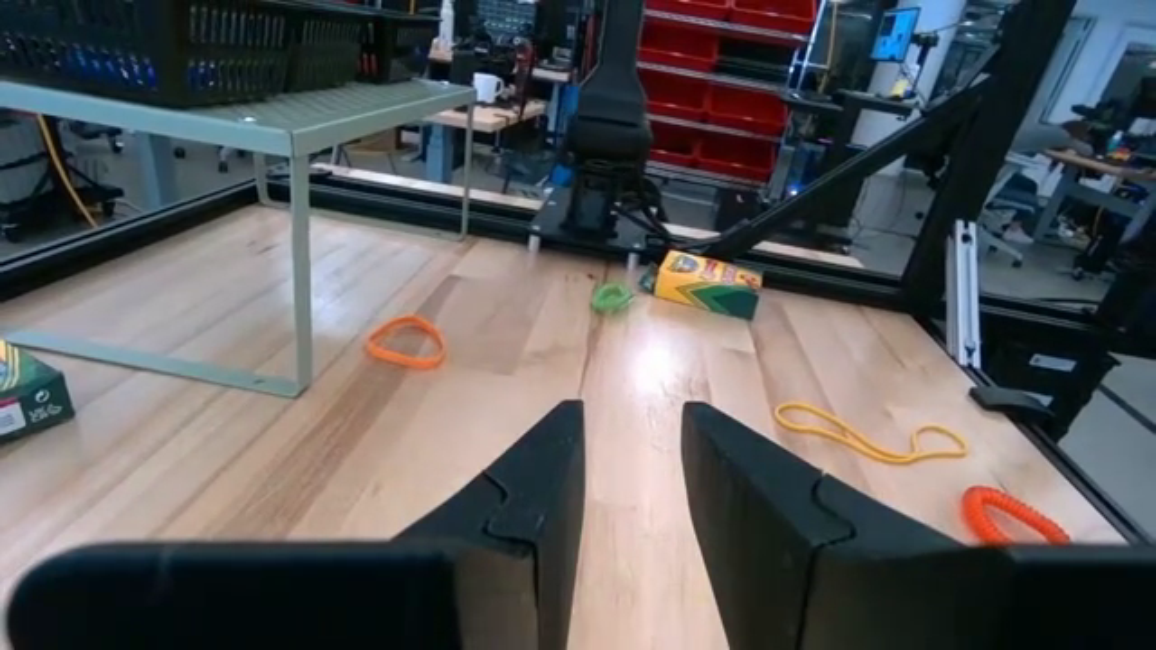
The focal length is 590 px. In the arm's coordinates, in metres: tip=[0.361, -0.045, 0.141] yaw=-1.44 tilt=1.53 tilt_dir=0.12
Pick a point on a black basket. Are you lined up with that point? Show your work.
Black basket: at (167, 53)
Going straight down, the gripper lands: below the image
Gap right in the image: about -0.209 m
Gap up in the image: about 0.197 m
Image right, in the arm's axes = (cos(yaw), sin(yaw)) = (cos(-1.44), sin(-1.44)) = (0.130, -0.991)
Image up, in the arm's axes = (-sin(yaw), cos(yaw)) = (0.991, 0.130)
Move = gap right * image right + gap up * image up = -0.209 * (0.130, -0.991) + 0.197 * (0.991, 0.130) = (0.168, 0.233) m
Goal = tip + move = (0.361, -0.045) + (0.168, 0.233) = (0.529, 0.188) m
Distance to move = sqrt(0.168^2 + 0.233^2) = 0.287 m
Lined up (within 0.02 m)? 0.287 >= 0.02, so no
